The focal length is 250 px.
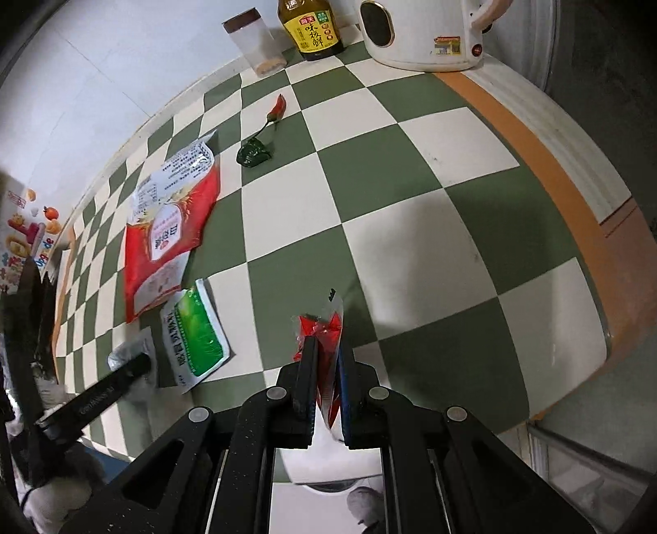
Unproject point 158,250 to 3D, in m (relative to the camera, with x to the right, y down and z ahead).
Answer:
(-0.187, -0.034, 0.237)

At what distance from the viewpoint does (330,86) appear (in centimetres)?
24.3

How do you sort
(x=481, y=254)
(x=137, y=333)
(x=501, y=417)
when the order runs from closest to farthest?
(x=501, y=417) → (x=481, y=254) → (x=137, y=333)

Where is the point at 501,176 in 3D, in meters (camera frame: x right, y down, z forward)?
(0.133, -0.080, 0.149)

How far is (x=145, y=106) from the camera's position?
12.79 inches

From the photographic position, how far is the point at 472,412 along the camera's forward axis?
115 millimetres

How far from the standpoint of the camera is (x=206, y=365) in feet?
0.570

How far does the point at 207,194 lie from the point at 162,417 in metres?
0.226

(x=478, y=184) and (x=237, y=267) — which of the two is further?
(x=237, y=267)

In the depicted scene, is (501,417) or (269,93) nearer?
(501,417)

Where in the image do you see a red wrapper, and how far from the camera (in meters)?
[324, 328], 0.126 meters

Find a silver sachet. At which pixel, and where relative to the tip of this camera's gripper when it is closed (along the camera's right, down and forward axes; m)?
[127, 353], offset (-0.211, 0.039, 0.070)

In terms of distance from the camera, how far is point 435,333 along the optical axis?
0.136 meters

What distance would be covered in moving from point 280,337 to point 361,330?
54 millimetres

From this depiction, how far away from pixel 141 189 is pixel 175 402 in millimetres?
277

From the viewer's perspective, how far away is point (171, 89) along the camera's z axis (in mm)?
323

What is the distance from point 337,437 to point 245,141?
0.985 ft

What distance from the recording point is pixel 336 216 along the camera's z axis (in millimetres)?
181

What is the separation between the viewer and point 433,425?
63mm
